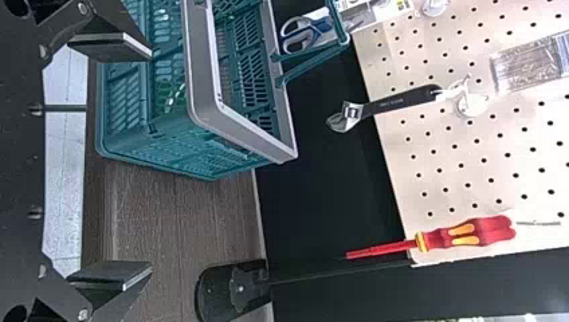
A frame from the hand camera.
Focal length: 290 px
How far is the point at [146, 144] from me, looking through this camera? That's 31.3cm.
What's farther from the viewpoint: the point at [466, 303] or the point at [281, 242]? It's the point at [281, 242].
Estimate the distance between the camera and the point at [377, 303]. That's 46.3cm.
Range to the point at [379, 216]? 48.2cm or so.
Are the camera and the point at [227, 39] more than 87cm apart? Write 1 for yes and 0 for no. 0
From the camera, how far is the point at [282, 81]? Maybe 45.4cm.
Taking depth into account, what's the distance between the point at [377, 303] and the point at [282, 81]? roughly 38.4cm
Could you tell me how far apart the point at [281, 242] and the point at [379, 216] really are? Just about 18.9cm.
